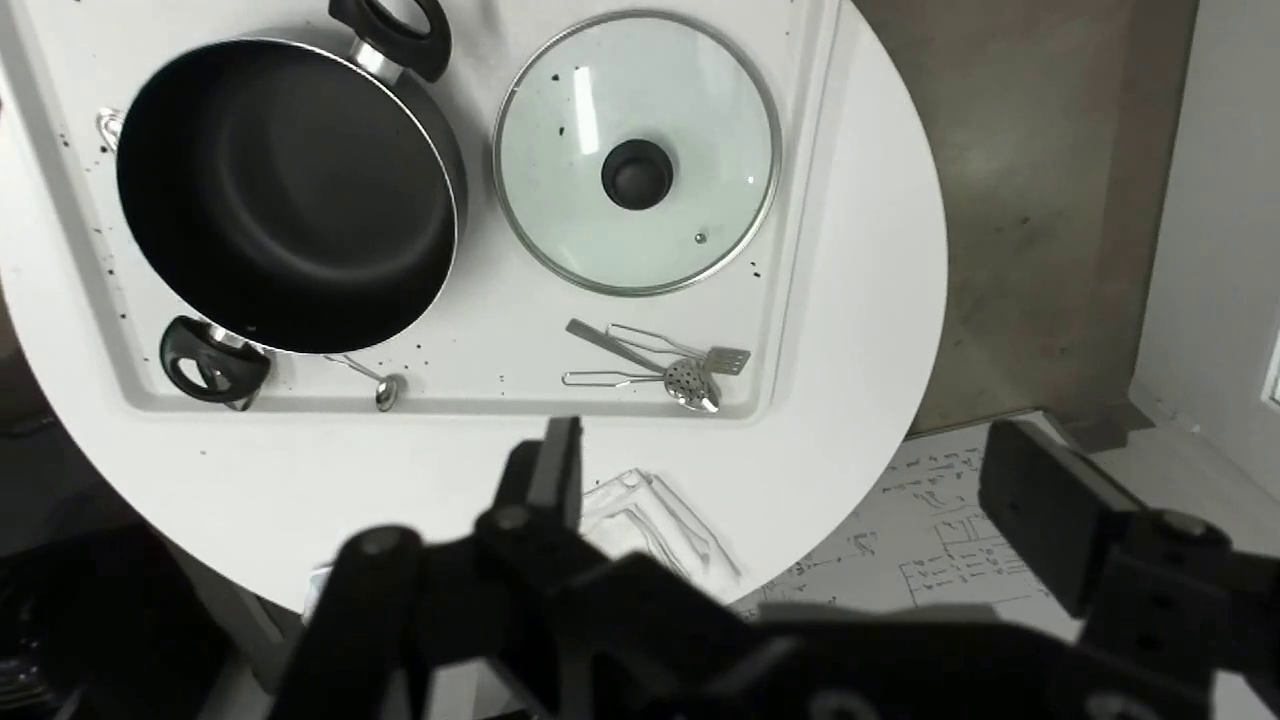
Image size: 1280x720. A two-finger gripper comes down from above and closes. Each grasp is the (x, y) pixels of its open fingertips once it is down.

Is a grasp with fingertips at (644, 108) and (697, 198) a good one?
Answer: No

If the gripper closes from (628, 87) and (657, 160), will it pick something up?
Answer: No

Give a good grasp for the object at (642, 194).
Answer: [[614, 134], [661, 210]]

